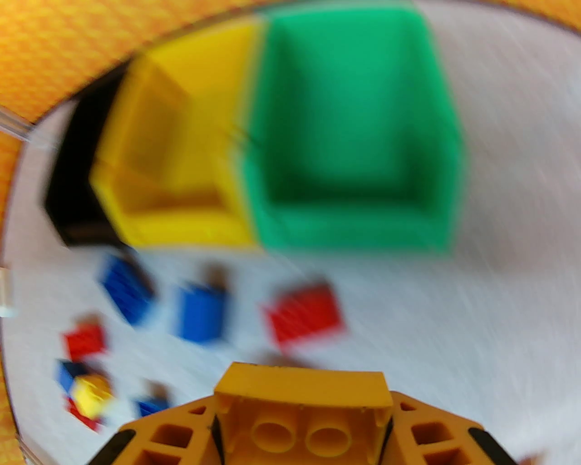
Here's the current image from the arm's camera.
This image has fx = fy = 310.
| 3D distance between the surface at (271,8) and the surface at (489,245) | 36 cm |
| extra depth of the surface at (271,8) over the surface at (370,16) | 12 cm |
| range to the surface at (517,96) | 19 cm |
